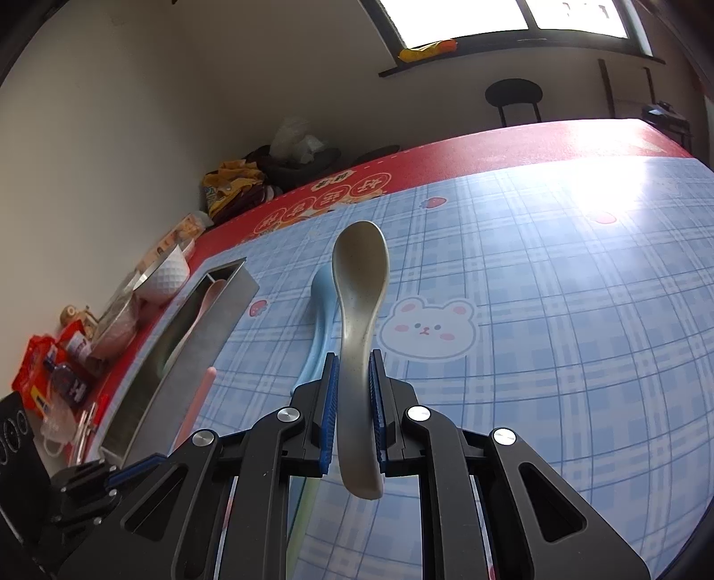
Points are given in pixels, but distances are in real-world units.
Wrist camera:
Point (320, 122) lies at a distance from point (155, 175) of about 76 centimetres.
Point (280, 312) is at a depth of 26 centimetres.
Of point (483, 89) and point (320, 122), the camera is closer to point (483, 89).
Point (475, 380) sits 13 centimetres from the camera.
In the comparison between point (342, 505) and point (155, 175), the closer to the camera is point (342, 505).
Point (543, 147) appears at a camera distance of 27 centimetres.
